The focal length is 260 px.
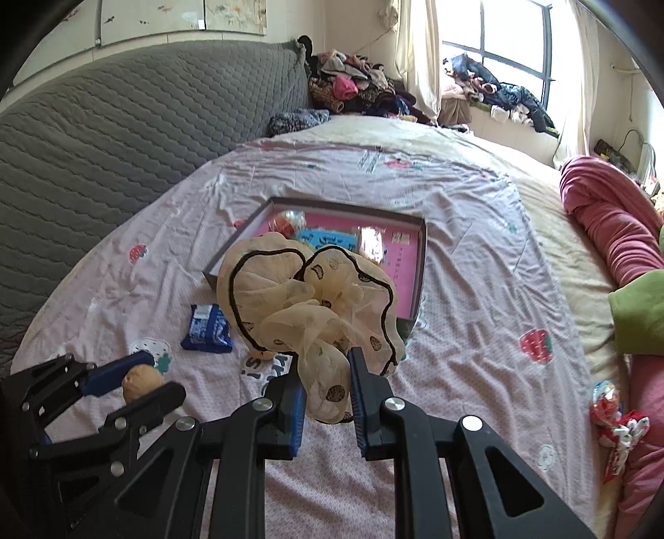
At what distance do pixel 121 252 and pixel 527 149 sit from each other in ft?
10.441

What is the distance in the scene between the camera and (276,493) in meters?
0.172

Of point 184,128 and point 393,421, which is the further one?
point 184,128

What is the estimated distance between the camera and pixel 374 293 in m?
0.131

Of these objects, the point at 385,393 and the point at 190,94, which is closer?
the point at 385,393

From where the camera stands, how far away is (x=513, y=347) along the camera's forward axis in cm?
26.6

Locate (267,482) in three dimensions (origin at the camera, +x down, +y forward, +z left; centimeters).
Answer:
(17.5, 17.9, 5.6)

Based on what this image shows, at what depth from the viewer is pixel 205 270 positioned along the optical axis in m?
0.353

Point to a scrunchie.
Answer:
(307, 299)

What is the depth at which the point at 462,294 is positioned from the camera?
1.096ft

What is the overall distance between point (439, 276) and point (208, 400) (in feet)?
1.162

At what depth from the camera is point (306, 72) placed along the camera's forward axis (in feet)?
4.172

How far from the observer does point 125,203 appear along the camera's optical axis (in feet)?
1.819

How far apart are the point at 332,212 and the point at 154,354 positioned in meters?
0.391

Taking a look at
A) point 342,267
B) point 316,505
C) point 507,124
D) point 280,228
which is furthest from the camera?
point 507,124

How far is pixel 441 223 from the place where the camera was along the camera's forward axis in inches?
17.72

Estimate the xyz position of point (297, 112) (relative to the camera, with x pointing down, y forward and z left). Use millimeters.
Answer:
(-1020, 1196, 183)

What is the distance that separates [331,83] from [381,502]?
2051 millimetres
